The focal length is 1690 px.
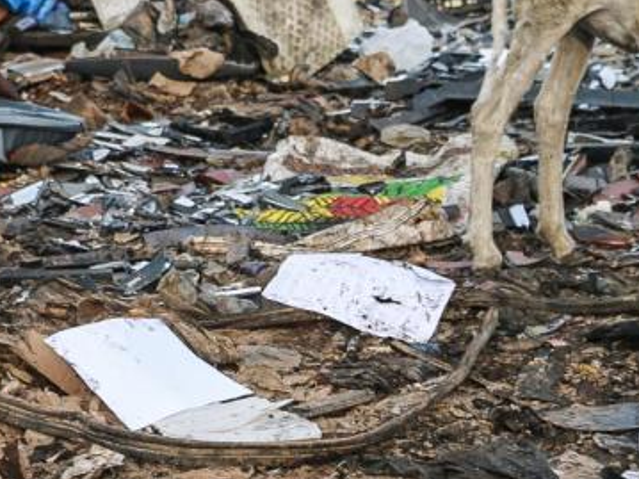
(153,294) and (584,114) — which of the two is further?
(584,114)

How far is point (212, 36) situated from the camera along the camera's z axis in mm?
9635

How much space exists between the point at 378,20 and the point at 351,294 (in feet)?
15.2

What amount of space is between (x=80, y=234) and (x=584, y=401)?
2.40 metres

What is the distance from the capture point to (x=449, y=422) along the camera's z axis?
5469 mm

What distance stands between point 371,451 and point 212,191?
8.37 ft

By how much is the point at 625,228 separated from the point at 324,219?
1268 millimetres

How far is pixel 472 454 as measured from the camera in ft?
17.2

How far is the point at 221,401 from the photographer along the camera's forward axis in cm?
544

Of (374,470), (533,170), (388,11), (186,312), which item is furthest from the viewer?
(388,11)

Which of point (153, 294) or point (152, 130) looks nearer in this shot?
point (153, 294)

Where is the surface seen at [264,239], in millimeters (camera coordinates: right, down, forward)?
(-221, -1, 6819)

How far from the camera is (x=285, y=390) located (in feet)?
18.5

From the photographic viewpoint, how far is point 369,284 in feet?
20.6

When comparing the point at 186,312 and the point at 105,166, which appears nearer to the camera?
the point at 186,312

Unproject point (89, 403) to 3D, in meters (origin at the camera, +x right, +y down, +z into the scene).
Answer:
(-0.73, 0.52, 5.44)

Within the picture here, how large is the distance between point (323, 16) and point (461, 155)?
1967mm

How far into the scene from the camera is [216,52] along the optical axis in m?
9.35

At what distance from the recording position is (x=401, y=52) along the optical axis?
9.59 m

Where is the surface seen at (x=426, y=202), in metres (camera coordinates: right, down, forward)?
(0.44, -0.15, 6.94)

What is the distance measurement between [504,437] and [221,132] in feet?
11.0

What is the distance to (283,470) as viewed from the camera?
512cm

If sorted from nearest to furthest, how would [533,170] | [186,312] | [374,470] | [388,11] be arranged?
[374,470] → [186,312] → [533,170] → [388,11]
